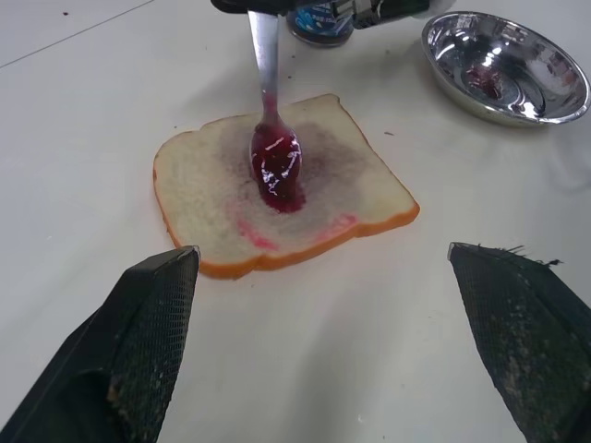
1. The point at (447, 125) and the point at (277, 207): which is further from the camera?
the point at (447, 125)
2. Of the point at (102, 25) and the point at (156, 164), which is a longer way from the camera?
the point at (102, 25)
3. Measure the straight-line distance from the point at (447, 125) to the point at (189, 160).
approximately 18.6cm
